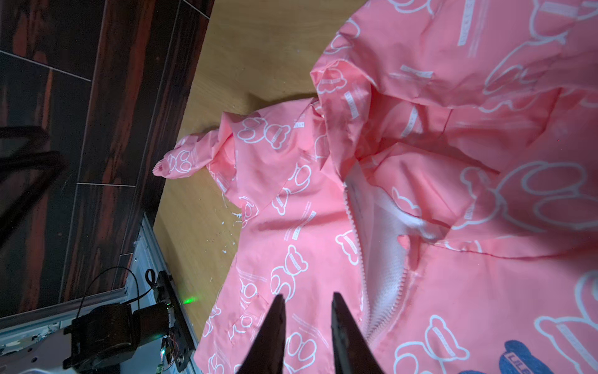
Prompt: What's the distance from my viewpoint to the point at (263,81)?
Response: 323 millimetres or so.

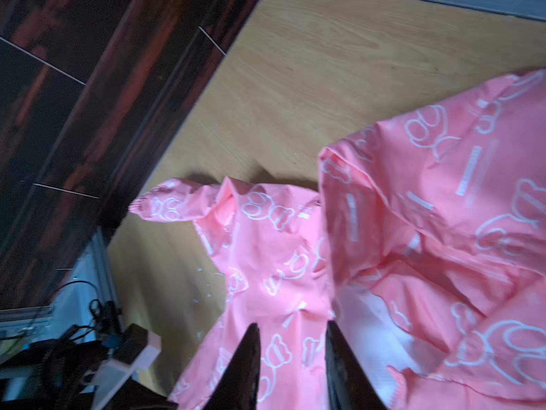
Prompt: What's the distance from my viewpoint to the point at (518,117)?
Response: 179 millimetres or so.

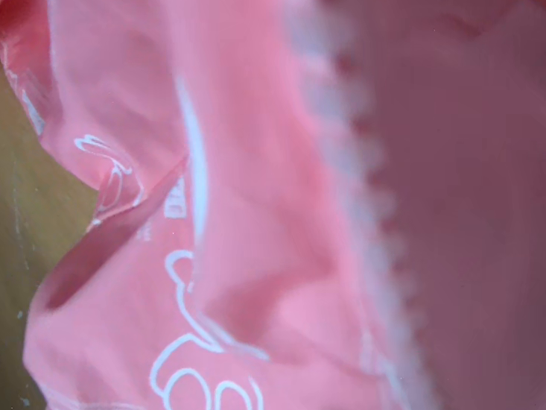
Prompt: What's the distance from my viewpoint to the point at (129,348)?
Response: 188 millimetres or so.

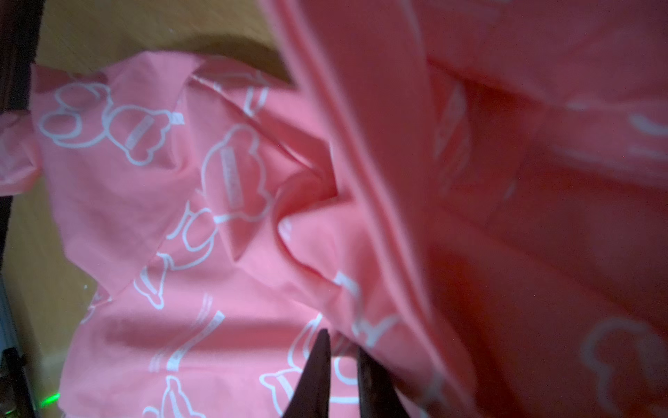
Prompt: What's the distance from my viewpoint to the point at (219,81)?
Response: 114 millimetres or so.

